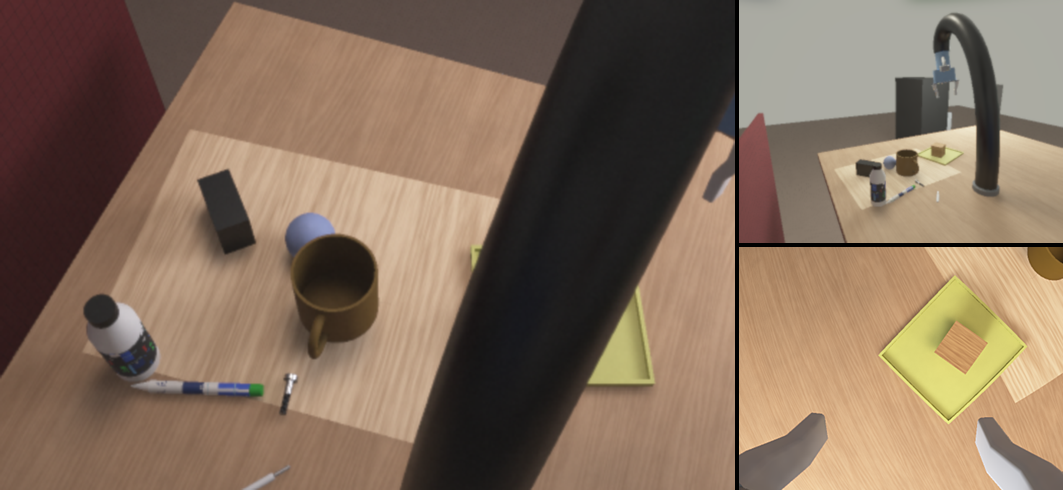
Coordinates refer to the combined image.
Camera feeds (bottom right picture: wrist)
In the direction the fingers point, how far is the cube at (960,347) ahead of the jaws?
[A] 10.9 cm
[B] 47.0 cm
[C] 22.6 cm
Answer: [C]
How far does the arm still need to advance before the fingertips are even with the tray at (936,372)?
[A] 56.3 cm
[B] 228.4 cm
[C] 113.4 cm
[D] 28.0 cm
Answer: [D]
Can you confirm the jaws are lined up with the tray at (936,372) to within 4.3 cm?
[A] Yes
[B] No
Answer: [B]
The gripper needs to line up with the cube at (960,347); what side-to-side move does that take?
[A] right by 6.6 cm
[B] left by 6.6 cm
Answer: [A]
